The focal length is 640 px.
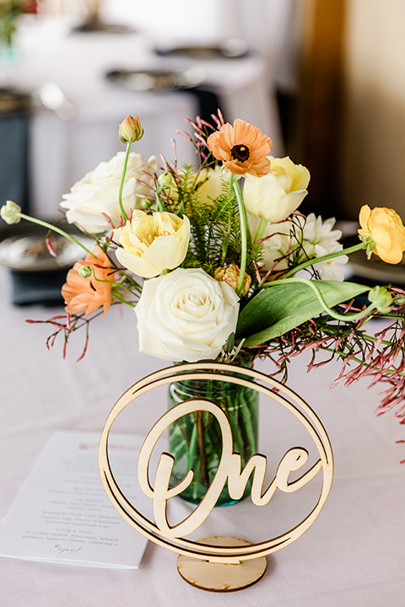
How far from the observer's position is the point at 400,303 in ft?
1.75

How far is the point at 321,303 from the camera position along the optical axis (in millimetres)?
499

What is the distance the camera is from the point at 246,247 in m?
0.54

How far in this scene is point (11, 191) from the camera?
2092mm

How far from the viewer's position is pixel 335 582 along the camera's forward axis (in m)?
0.62

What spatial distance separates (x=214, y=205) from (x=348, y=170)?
2.94 metres

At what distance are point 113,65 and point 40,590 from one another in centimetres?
234

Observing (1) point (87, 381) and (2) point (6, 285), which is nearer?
(1) point (87, 381)

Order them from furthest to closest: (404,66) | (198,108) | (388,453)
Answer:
(404,66), (198,108), (388,453)

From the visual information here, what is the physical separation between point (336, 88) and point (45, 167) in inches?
76.7

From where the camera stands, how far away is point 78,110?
2.02 meters

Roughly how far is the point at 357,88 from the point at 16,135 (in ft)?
6.19

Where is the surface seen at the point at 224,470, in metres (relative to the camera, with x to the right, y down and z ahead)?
(0.02, 0.15, 0.59)

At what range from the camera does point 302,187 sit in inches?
22.5

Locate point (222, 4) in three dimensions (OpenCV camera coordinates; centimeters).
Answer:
(11, -164, 350)

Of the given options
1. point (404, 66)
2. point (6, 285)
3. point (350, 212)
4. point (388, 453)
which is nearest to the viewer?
point (388, 453)

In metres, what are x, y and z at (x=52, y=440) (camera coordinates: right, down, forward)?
(-0.19, 0.18, 0.82)

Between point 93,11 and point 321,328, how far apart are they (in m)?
4.36

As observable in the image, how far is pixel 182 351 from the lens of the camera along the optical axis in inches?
20.6

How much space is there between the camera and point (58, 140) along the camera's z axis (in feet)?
6.66

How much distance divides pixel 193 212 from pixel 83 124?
1528 millimetres

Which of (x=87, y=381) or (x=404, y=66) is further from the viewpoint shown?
(x=404, y=66)

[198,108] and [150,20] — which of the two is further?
[150,20]
